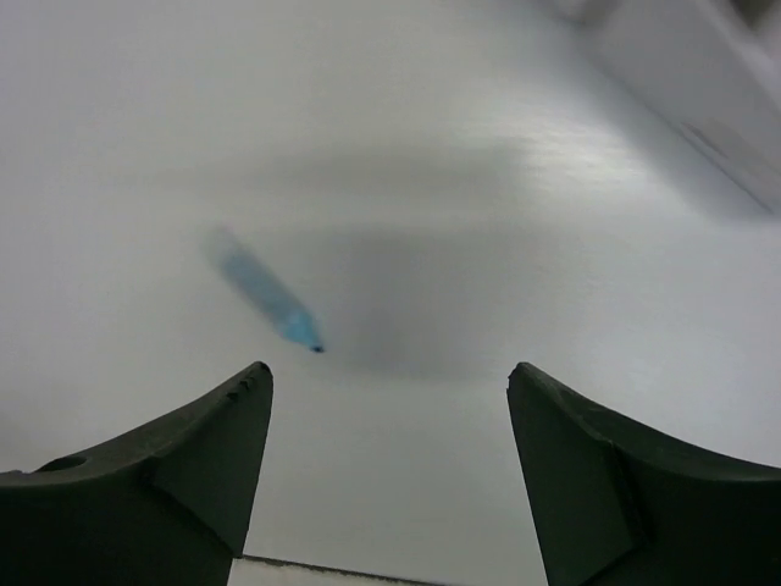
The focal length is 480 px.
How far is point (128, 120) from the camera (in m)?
0.301
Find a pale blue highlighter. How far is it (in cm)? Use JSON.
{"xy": [237, 263], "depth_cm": 31.2}
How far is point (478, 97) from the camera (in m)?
0.259
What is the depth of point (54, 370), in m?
0.364
